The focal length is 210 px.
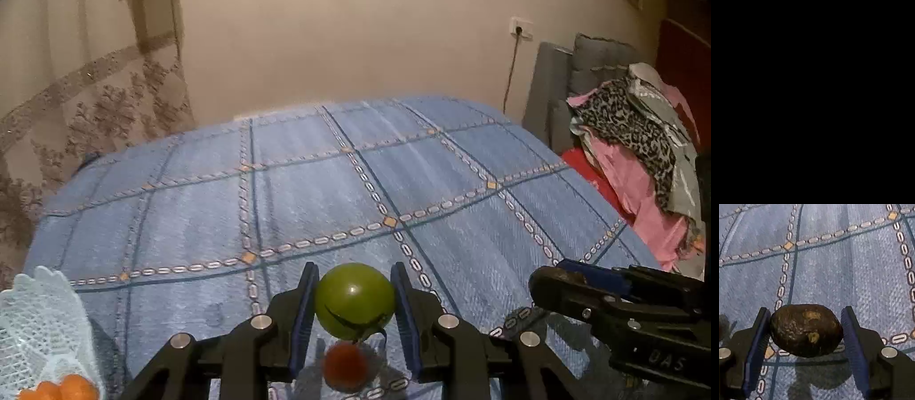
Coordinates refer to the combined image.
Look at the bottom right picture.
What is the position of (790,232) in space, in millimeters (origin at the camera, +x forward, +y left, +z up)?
(260, 34, 89)

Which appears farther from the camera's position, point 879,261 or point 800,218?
point 800,218

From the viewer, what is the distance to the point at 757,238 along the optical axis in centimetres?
27.7

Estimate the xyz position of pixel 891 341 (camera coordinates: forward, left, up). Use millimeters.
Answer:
(152, -56, -31)

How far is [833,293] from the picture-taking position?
194 millimetres

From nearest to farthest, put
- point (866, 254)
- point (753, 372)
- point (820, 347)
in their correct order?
point (753, 372)
point (820, 347)
point (866, 254)

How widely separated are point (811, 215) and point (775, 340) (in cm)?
20.4

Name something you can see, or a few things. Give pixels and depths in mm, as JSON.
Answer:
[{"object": "dark avocado", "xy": [806, 335], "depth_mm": 109}]

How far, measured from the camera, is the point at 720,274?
0.265 metres

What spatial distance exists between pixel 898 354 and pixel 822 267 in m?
0.149

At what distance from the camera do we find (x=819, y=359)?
0.548 feet

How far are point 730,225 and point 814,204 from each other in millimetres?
155

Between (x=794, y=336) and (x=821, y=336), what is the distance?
0.045 feet

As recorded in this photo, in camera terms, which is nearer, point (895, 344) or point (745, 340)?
point (745, 340)

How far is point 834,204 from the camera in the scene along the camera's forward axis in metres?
0.261

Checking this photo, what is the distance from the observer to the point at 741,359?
77 millimetres

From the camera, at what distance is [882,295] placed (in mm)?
174

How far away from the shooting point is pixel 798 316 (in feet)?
0.370
